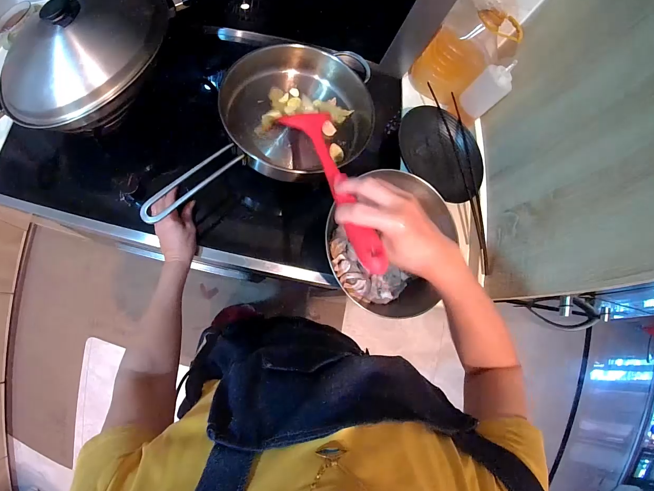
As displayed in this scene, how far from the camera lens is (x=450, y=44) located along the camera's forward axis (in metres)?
0.56

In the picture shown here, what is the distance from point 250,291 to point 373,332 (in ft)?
1.88

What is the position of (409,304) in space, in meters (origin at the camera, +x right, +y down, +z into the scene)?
(0.149, 0.103, 0.556)

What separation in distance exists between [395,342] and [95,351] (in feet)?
4.47

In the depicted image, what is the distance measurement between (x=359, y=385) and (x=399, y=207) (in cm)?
17.0

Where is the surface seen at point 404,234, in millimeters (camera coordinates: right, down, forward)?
(73, -10, 298)

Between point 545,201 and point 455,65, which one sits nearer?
point 545,201

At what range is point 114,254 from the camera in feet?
4.00

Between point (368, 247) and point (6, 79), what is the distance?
0.64 m

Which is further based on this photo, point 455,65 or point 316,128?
point 455,65

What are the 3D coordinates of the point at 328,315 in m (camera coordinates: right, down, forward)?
(0.013, 0.297, 1.356)

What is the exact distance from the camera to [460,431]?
0.24m

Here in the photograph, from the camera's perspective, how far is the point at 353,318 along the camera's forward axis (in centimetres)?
137.7

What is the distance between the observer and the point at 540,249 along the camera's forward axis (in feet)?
1.55

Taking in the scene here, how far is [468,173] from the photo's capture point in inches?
24.84

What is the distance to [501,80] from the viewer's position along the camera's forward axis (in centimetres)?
51.5

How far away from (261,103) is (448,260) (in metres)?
0.41

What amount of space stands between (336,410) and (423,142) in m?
0.63

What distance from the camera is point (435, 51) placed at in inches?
23.27

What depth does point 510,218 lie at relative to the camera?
56.0 centimetres
